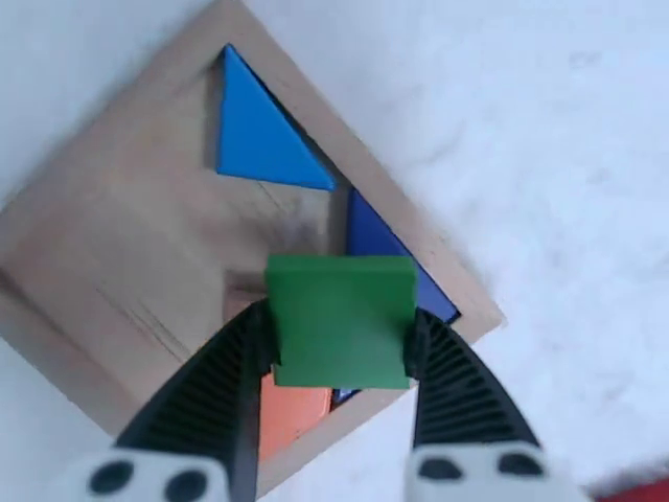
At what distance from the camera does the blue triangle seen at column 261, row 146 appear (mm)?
126 mm.

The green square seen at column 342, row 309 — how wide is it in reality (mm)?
36 mm.

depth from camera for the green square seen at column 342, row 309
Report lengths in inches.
4.8 in.

